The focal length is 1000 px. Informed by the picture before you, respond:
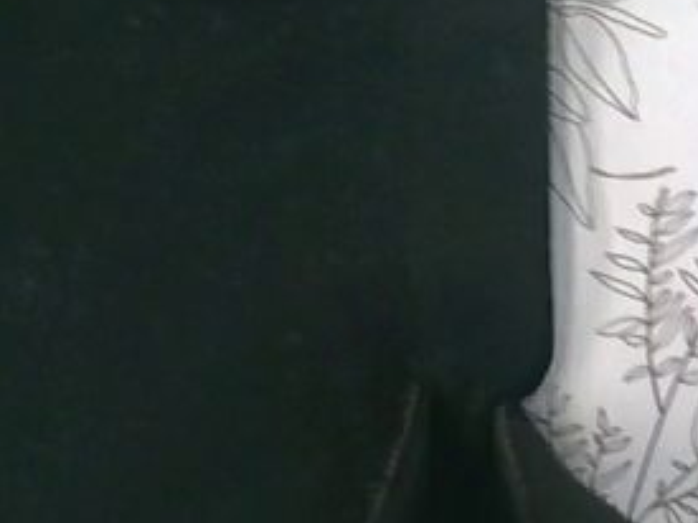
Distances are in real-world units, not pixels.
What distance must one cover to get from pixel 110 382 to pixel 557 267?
72mm

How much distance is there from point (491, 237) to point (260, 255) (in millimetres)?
35

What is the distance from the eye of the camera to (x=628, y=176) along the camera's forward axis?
0.477 feet

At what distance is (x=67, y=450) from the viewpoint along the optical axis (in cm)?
16.3

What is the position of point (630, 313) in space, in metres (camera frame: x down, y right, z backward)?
(0.008, 0.043, -0.147)

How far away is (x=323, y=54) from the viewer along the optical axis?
15.1 cm

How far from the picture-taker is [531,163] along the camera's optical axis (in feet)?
0.48

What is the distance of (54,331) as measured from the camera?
163 mm

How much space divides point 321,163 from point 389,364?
3.2 centimetres

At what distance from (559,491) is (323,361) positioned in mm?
60

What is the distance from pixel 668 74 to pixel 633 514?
0.219ft

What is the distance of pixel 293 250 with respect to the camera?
154mm

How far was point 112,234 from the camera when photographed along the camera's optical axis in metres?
0.16

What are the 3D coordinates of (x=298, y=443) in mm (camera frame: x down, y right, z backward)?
(28, -7, -156)

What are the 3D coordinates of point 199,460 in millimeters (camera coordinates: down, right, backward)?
(31, -23, -159)

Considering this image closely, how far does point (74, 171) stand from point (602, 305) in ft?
0.28

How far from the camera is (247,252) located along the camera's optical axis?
0.509ft

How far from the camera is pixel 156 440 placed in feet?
0.53
